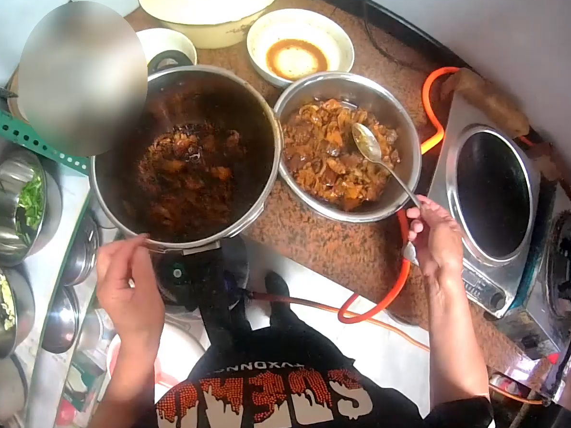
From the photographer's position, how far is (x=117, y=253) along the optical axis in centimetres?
26.8

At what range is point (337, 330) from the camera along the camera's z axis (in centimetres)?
137.4

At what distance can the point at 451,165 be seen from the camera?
19.11 inches

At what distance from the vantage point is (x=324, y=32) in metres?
0.523

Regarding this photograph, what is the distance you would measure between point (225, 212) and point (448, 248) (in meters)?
0.352

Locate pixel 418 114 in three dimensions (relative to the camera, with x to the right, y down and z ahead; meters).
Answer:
(0.299, -0.226, 0.590)

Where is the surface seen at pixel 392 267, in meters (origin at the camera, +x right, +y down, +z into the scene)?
(0.208, 0.097, 0.537)

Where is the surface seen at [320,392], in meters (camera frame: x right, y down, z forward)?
(0.039, 0.172, 0.251)

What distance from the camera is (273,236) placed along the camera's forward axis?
0.512m

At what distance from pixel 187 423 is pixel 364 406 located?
0.566 feet

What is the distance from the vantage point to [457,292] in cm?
32.4

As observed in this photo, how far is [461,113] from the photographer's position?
497 mm

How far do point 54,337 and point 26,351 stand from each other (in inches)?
6.64

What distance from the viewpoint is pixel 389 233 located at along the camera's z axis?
54.8 cm

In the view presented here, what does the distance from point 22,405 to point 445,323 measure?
107.8cm

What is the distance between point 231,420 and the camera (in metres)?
0.219
